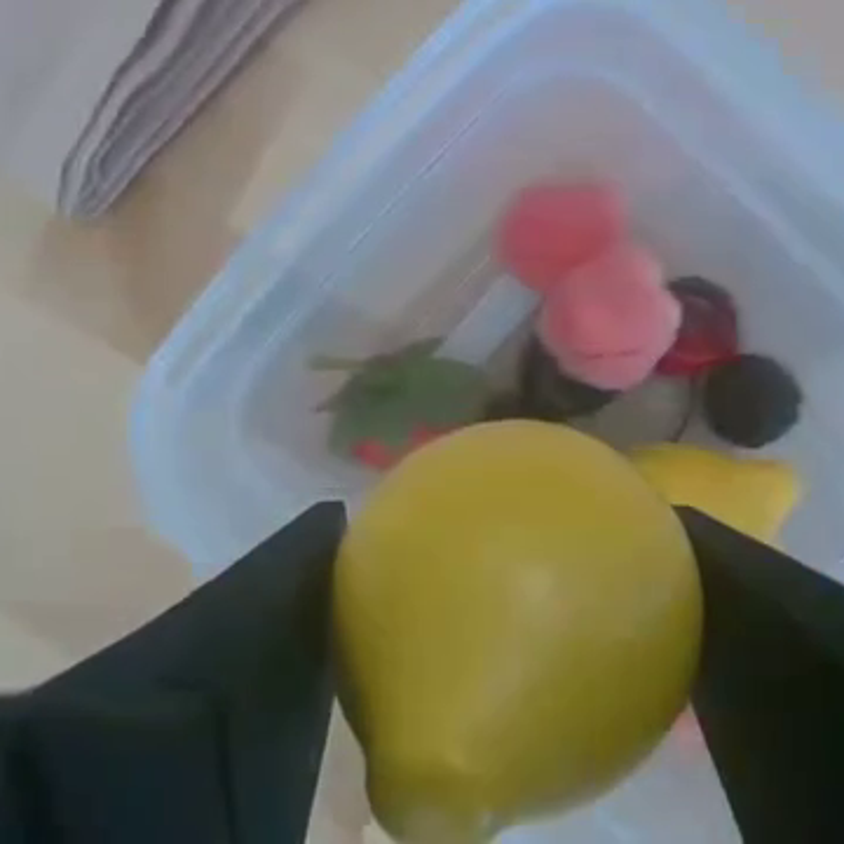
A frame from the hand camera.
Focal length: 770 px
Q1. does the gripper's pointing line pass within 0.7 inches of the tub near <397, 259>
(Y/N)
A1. N

